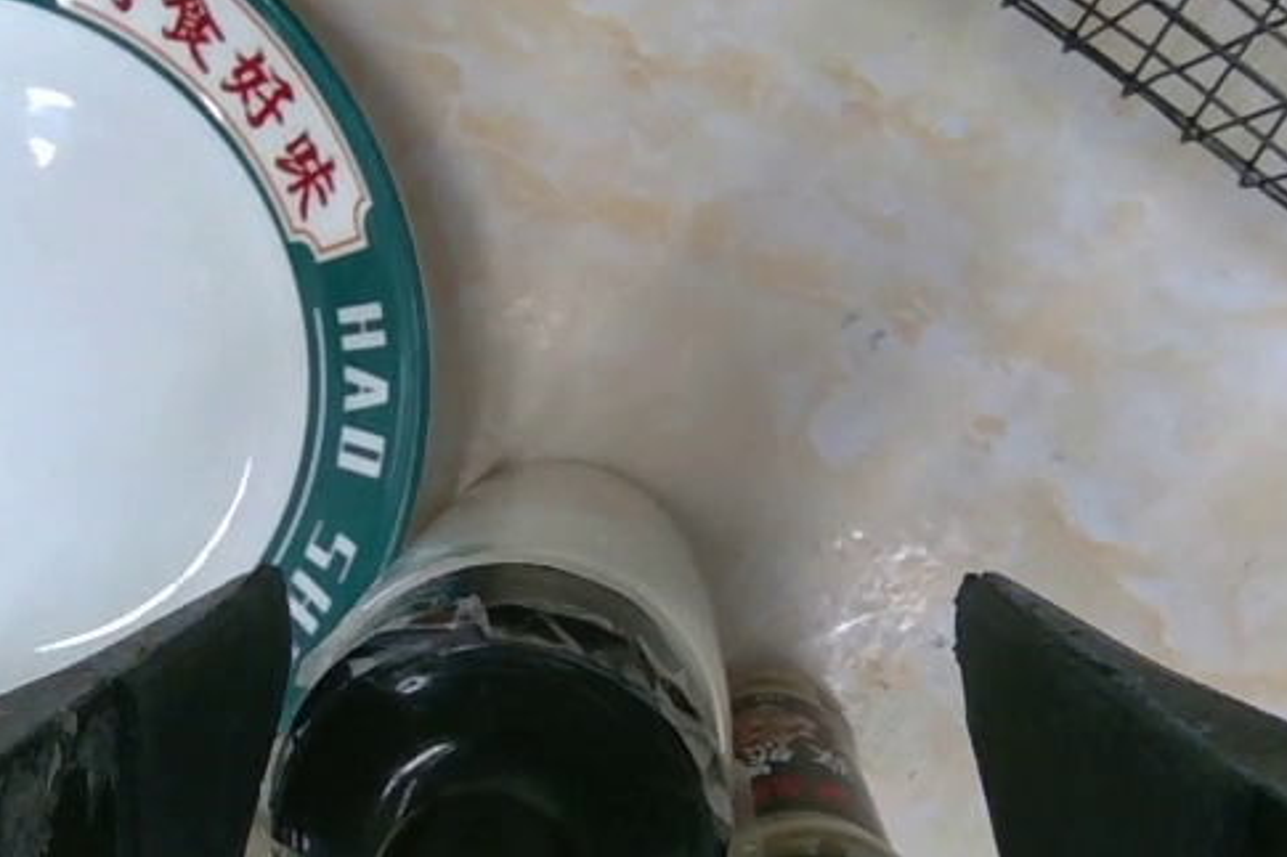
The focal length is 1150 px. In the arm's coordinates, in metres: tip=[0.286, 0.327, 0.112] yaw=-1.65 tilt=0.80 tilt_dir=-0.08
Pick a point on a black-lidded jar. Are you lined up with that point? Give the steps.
Black-lidded jar: at (505, 805)
Where the gripper would land, going straight down: (620, 594)
Gap right in the picture ≈ -0.012 m
Gap up in the picture ≈ -0.017 m
Picture right, in the arm's axes = (cos(yaw), sin(yaw)) = (cos(-1.65), sin(-1.65)) = (-0.079, -0.997)
Picture up, in the arm's axes = (-sin(yaw), cos(yaw)) = (0.997, -0.079)
Move = gap right × picture right + gap up × picture up = -0.012 × (-0.079, -0.997) + (-0.017) × (0.997, -0.079) = (-0.016, 0.013) m
Target = tip + move = (0.286, 0.327) + (-0.016, 0.013) = (0.270, 0.340) m
Distance to move = √((-0.016)² + 0.013²) = 0.021 m
Lined up (within 0.02 m)? 0.021 ≥ 0.02, so no
